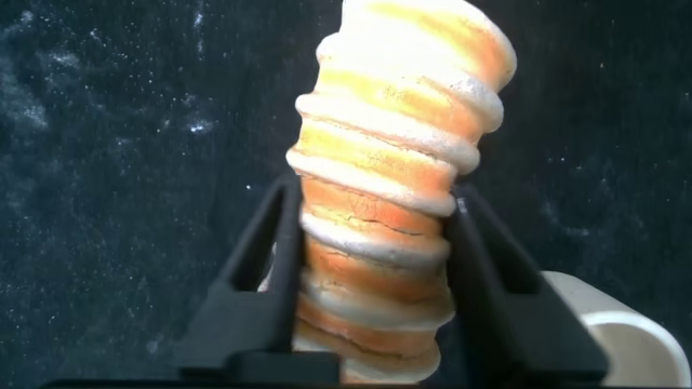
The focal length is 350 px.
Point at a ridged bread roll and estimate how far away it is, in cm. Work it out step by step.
Location: (395, 162)
Edges: (288, 162), (456, 204)
Span in the image = √((456 - 288)² + (204 - 162)²) = 173 px
True span ≈ 5.5 cm
Depth = focal length × true span / span in the image = 350 × 5.5 / 173 = 11.1 cm
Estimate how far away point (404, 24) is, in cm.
10.1
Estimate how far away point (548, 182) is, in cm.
12.7
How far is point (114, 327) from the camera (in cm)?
13.7
